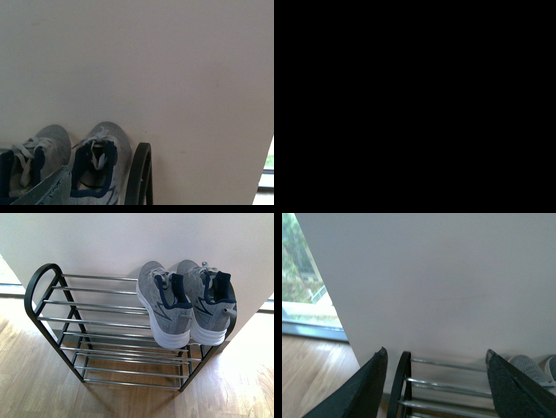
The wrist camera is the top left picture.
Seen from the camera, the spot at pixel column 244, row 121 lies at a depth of 48.7 centimetres.
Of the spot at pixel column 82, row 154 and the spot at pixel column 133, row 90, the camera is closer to the spot at pixel column 82, row 154.
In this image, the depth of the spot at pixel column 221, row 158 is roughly 53.3 centimetres.
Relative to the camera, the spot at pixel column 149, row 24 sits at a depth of 43.3 centimetres.
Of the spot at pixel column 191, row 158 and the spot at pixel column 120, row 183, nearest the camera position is the spot at pixel column 120, row 183.
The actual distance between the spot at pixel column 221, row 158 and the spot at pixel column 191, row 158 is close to 6.1 centimetres.
